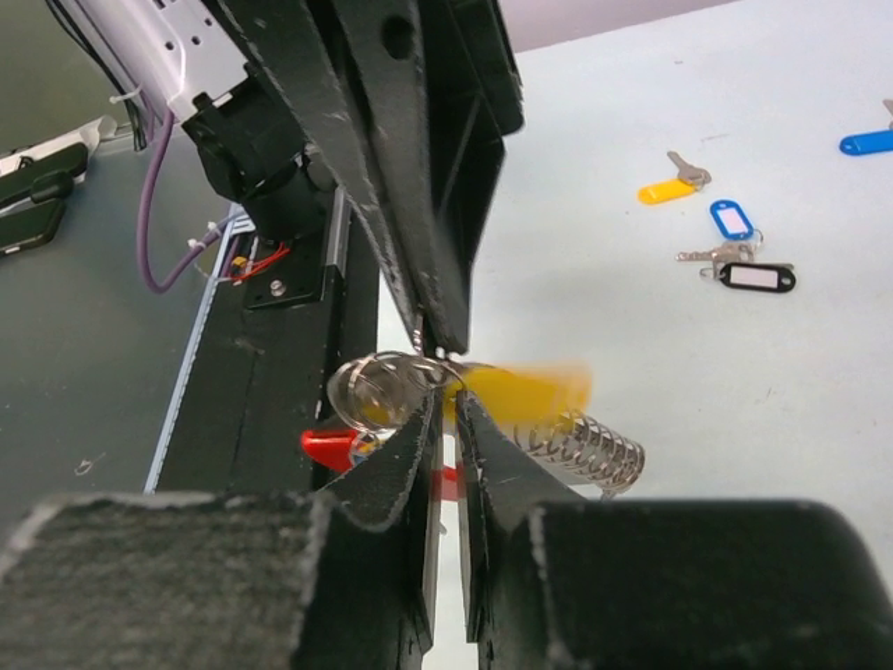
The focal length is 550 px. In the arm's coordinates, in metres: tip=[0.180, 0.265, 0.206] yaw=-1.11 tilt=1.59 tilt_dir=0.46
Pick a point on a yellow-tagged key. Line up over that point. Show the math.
Yellow-tagged key: pixel (530, 392)
Going straight down, the gripper lands at: (519, 597)
Error right in the picture ~ 0.022 m
Error up in the picture ~ 0.013 m
Picture right, in the arm's axes = (cos(yaw), sin(yaw)) = (cos(-1.11), sin(-1.11)) = (0.445, -0.896)
Picture up, in the arm's axes = (-sin(yaw), cos(yaw)) = (0.896, 0.445)
Move = error right * picture right + error up * picture up = 0.022 * (0.445, -0.896) + 0.013 * (0.896, 0.445) = (0.021, -0.014) m
Target = tip + move = (0.180, 0.265) + (0.021, -0.014) = (0.201, 0.251) m
Distance to move = sqrt(0.021**2 + (-0.014)**2) = 0.025 m
Lined up already (within 0.02 m)? 0.025 >= 0.02, so no
